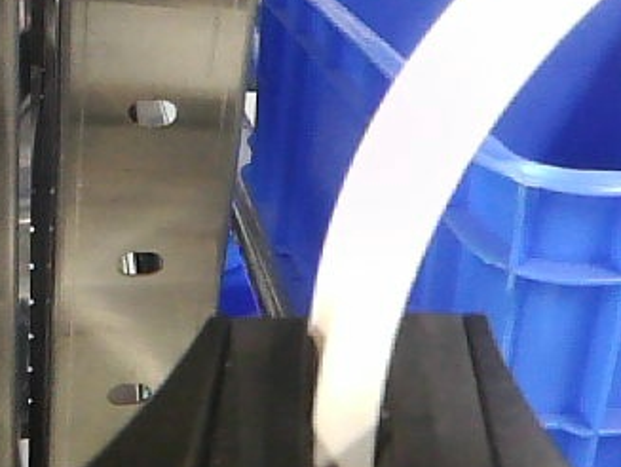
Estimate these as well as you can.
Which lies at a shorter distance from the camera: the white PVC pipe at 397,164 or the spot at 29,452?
white PVC pipe at 397,164
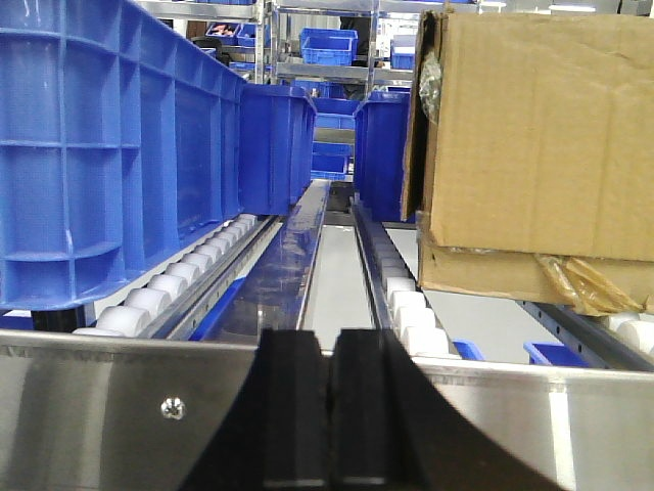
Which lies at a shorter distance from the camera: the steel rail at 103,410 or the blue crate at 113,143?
steel rail
